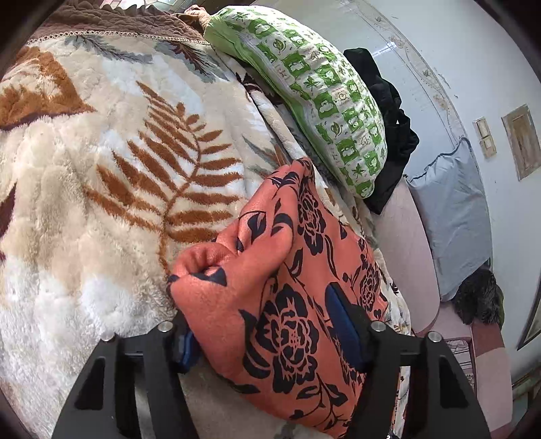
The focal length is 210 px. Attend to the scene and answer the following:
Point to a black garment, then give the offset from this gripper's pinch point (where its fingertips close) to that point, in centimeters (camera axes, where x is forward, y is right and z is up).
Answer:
(389, 135), offset (32.8, 33.1, 30.4)

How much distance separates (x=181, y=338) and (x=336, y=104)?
1.288ft

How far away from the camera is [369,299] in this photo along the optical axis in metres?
0.288

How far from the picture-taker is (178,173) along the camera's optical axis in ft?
0.450

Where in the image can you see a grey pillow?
(456, 216)

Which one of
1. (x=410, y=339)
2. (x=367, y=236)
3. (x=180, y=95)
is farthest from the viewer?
(x=367, y=236)

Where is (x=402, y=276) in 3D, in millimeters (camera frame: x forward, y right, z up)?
(575, 440, -144)

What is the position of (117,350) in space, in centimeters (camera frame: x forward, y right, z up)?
(5.4, -5.9, -4.5)

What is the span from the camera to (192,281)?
7.6 centimetres

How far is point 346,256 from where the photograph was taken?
241 mm

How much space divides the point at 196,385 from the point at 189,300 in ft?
0.182

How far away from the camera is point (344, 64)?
29.3cm

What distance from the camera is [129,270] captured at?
0.262ft

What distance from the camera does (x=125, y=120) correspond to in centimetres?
11.1

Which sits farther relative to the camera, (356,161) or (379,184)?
(379,184)

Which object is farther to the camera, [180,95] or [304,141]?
[304,141]

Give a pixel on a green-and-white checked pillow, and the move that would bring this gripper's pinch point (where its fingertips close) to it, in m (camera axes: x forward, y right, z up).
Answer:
[321, 98], offset (0.172, 0.092, 0.272)

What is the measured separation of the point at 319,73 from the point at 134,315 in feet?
1.345

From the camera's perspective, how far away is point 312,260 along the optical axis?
19.0 centimetres

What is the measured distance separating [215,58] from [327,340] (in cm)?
45.6
